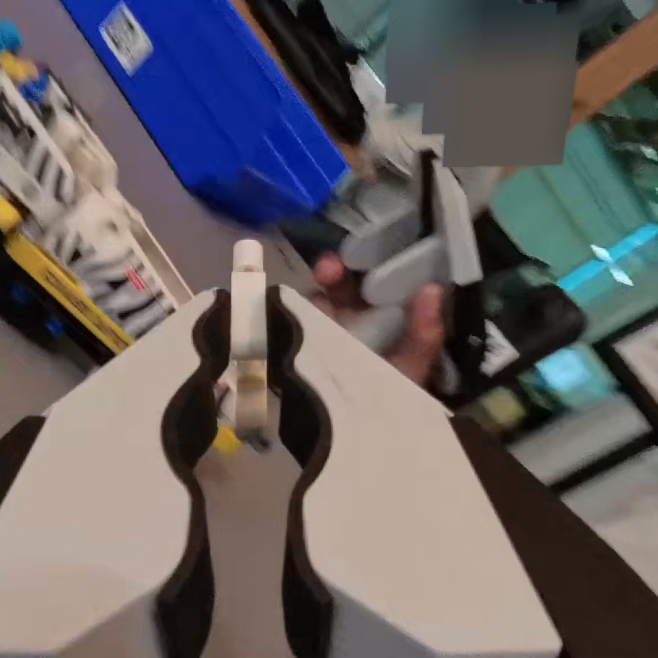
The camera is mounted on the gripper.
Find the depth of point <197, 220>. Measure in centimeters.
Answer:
It's 47.5 centimeters away.
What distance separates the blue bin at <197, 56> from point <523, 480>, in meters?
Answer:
Estimated: 0.475 meters.
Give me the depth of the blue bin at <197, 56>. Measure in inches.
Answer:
Somewhere near 19.1 inches.
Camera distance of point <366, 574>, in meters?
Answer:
Its depth is about 0.072 meters.
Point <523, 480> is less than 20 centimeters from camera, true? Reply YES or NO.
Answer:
YES
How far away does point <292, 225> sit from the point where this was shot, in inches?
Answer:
The depth is 66.9 inches.
